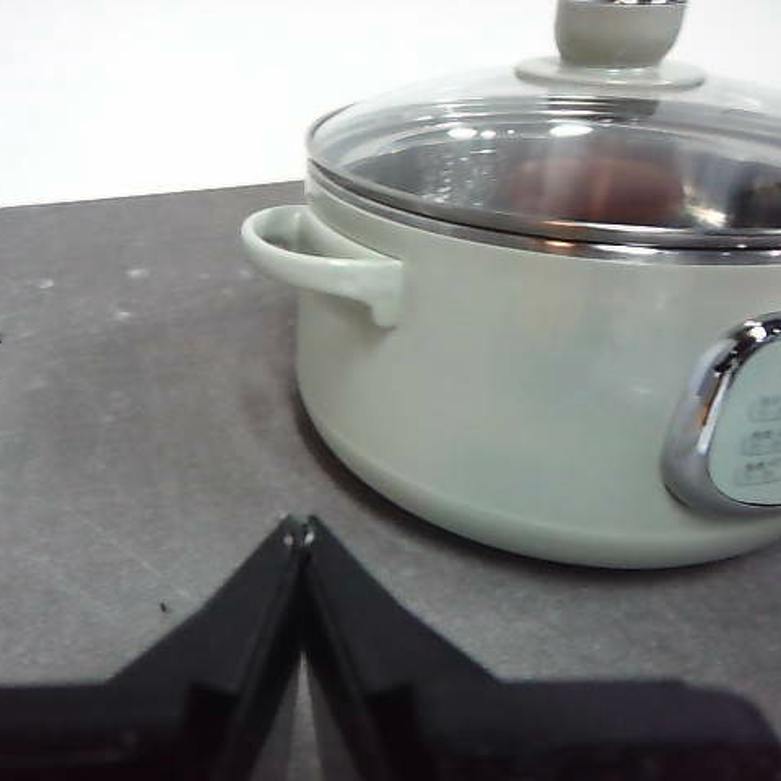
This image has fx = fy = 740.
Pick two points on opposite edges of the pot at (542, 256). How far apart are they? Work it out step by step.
Real size ≈ 18.9 cm
Opposite edges: (525, 62), (525, 554)
Size in pixels = 554 − 62 = 492 px
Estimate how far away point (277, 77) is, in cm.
71.5
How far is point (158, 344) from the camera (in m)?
0.46
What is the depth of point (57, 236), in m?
0.62
